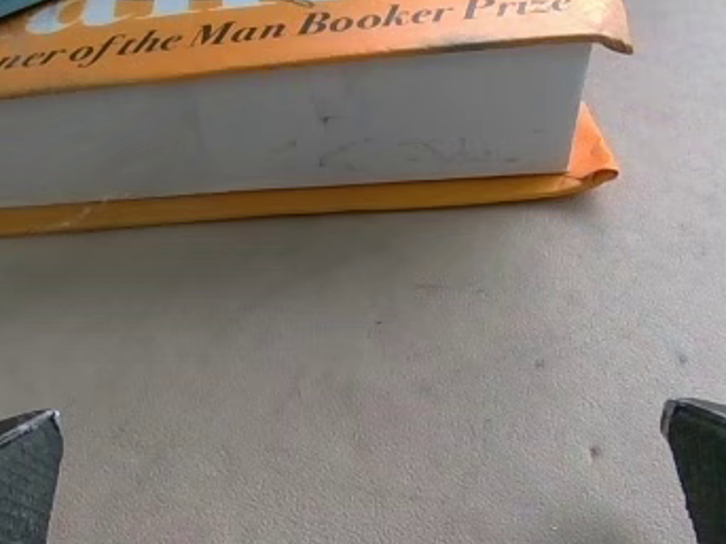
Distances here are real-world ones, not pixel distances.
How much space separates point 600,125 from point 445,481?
3.52 inches

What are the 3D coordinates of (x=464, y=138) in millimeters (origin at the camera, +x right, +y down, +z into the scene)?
(17, -22, 145)

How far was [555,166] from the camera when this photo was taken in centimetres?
15.1

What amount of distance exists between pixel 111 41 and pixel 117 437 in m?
0.07

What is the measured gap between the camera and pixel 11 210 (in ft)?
0.50

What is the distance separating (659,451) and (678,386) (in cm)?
1.2

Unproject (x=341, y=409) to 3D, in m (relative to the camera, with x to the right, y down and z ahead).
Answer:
(-0.003, 0.020, 0.123)

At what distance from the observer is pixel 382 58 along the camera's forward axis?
133 mm

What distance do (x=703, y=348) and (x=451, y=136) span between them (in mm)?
52

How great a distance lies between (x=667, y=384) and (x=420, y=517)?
0.142 feet

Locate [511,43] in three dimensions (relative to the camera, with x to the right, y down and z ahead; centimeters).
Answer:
(2.2, -3.5, 13.3)

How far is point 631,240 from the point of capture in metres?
0.15

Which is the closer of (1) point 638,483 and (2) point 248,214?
(1) point 638,483

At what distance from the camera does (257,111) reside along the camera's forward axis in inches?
5.48

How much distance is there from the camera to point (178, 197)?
0.503 ft

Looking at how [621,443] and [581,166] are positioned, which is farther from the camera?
[581,166]

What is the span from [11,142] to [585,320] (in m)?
0.10

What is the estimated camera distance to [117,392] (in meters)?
0.13

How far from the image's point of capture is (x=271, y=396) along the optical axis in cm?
12.5

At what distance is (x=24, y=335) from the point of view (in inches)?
5.35
